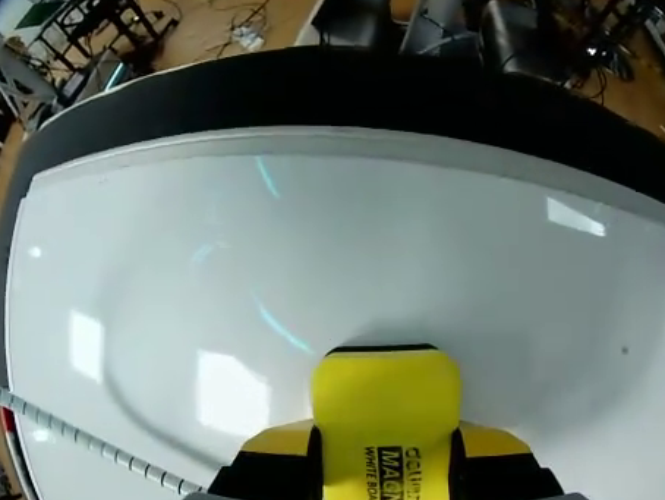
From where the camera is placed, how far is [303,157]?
0.140m

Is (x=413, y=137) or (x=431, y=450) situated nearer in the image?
(x=431, y=450)

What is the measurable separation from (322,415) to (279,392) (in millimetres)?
39

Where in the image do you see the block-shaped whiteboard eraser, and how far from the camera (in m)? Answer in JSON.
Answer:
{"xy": [381, 390], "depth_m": 0.087}

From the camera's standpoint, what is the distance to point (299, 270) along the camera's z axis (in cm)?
13.0

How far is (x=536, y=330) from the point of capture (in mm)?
108

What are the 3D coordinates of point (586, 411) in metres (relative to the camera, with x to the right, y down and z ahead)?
(0.120, 0.075, 0.095)

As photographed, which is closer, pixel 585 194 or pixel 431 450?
pixel 431 450

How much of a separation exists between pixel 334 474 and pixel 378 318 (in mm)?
63

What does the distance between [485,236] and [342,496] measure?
0.117m

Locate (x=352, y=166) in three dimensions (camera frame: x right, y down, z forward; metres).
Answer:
(0.008, -0.038, 0.135)

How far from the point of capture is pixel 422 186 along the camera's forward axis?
129 mm

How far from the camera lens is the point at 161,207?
0.149 meters

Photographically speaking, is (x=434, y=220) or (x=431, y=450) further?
(x=434, y=220)

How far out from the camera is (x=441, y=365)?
86 mm

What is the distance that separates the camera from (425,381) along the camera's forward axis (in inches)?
3.37

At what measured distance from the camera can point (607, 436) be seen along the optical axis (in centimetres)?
8.8
